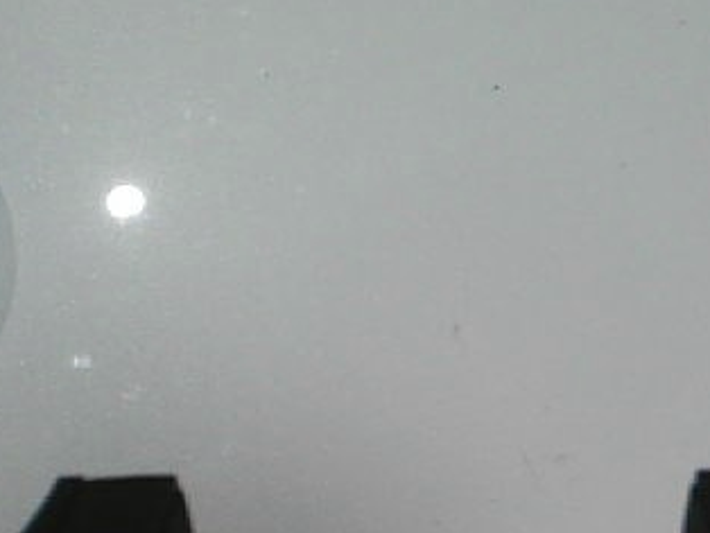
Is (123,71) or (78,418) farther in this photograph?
(123,71)

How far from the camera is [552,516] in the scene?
0.39 m

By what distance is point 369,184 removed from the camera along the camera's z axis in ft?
1.48

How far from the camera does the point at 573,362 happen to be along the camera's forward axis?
1.366ft

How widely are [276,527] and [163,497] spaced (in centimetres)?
29.0

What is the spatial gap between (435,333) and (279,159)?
0.10 m

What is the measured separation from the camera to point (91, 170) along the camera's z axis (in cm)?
45.4

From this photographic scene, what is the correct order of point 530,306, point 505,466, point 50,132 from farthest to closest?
point 50,132, point 530,306, point 505,466

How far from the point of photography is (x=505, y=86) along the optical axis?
47.6 centimetres

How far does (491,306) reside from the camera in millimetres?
427

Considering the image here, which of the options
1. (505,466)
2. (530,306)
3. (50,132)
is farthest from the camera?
(50,132)

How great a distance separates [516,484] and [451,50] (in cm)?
19.5

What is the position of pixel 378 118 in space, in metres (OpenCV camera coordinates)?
(0.010, -0.062, 0.467)

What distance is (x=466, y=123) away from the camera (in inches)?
18.38

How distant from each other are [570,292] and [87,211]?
193mm

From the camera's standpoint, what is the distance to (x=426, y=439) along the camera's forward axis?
1.318 ft

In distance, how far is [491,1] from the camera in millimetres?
499

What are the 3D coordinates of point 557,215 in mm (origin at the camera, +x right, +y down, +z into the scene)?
(82, -21, 446)

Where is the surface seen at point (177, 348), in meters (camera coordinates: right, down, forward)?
(-0.066, 0.031, 0.418)

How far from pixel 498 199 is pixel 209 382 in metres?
0.14

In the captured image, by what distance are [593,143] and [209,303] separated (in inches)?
6.81

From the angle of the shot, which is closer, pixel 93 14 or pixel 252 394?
pixel 252 394
